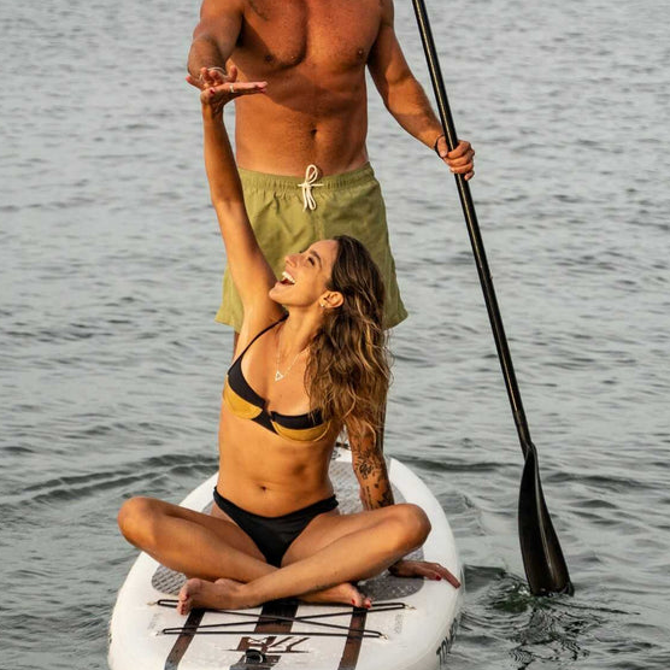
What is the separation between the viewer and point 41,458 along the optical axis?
9.10 meters

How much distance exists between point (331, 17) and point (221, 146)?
1.04 meters

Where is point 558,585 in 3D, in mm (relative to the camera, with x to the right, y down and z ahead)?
(950, 1064, 7472)

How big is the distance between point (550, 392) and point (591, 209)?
648 cm

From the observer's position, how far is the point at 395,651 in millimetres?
5965

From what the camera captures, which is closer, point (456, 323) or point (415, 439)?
point (415, 439)

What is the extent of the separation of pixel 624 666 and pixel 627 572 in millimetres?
1006

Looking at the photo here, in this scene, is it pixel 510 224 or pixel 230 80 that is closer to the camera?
pixel 230 80

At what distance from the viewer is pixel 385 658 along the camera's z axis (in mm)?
5904

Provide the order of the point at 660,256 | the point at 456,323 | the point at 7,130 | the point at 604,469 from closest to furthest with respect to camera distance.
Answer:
the point at 604,469, the point at 456,323, the point at 660,256, the point at 7,130

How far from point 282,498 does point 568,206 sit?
11069 millimetres

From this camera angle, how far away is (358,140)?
6.94m

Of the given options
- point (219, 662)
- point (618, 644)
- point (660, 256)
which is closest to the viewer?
point (219, 662)

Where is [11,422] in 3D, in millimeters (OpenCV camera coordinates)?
(-1834, 497, 9698)

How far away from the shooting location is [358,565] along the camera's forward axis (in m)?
6.05

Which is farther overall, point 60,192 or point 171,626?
point 60,192

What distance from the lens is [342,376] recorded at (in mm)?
5862

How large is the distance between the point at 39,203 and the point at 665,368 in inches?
281

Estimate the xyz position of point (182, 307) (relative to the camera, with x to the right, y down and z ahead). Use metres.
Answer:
(-1.10, -0.20, 12.41)

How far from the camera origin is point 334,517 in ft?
20.5

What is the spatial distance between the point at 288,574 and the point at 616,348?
595 centimetres

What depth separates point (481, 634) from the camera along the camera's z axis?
7.05 meters

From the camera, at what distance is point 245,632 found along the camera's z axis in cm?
586
